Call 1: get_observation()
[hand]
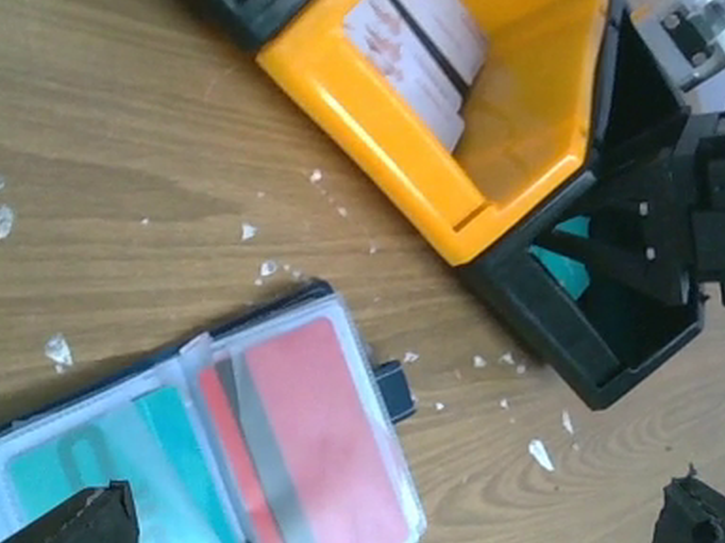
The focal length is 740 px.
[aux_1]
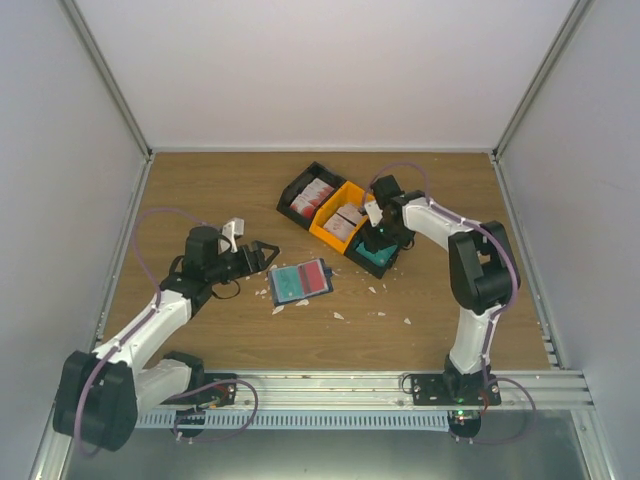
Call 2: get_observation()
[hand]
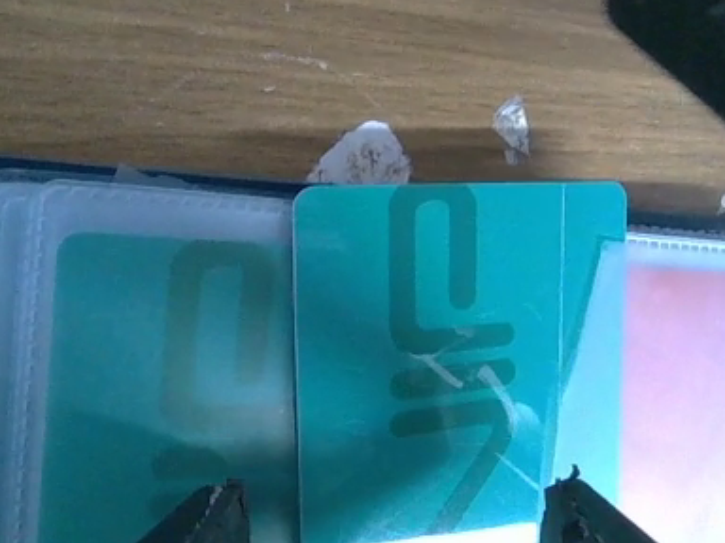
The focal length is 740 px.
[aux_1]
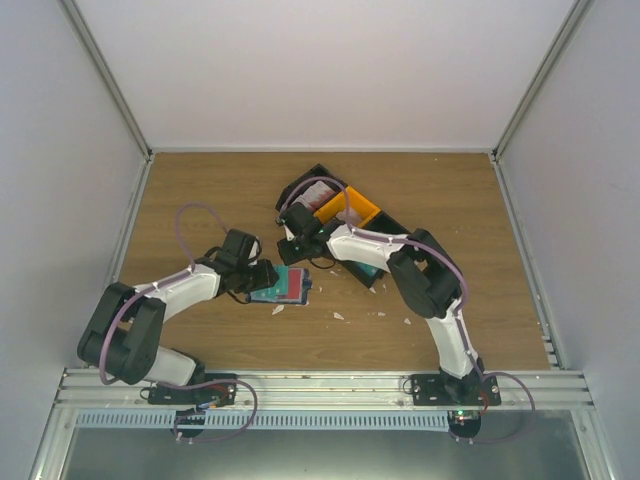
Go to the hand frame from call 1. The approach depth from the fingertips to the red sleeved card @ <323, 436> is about 12.9cm.
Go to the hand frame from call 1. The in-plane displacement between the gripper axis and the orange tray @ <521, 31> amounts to 7.0cm right and 1.6cm up.
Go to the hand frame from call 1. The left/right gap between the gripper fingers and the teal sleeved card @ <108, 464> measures 7.4cm left.
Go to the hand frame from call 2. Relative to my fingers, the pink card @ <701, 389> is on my right.
